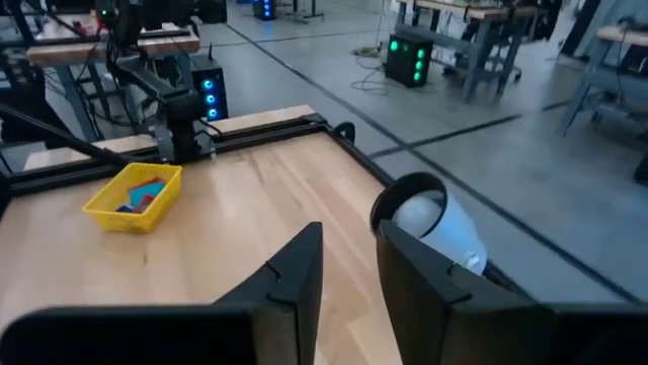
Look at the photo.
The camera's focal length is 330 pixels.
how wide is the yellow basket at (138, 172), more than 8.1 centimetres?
yes

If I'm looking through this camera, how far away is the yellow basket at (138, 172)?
Its depth is about 665 millimetres.

